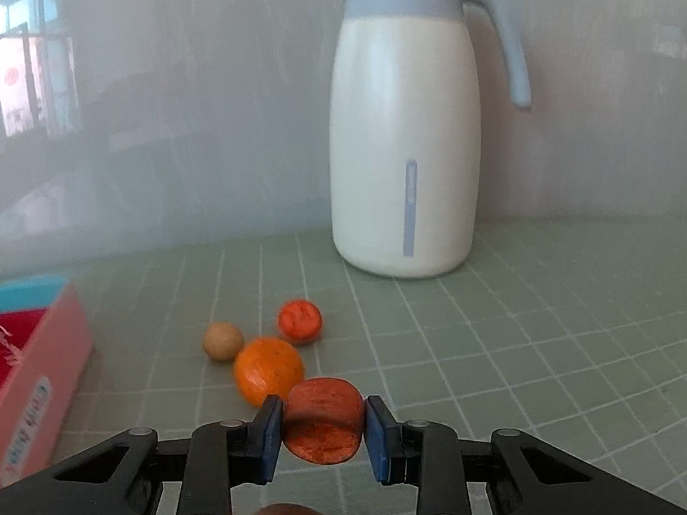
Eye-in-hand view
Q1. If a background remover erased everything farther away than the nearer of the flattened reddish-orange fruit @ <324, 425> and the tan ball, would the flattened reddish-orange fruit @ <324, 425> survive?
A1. yes

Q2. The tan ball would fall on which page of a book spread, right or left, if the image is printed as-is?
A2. left

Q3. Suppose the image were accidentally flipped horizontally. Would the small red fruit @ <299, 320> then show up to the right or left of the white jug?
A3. right

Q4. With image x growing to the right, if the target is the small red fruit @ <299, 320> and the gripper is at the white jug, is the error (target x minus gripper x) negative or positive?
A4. negative

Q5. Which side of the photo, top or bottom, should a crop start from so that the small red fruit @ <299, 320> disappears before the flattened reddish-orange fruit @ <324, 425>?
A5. top

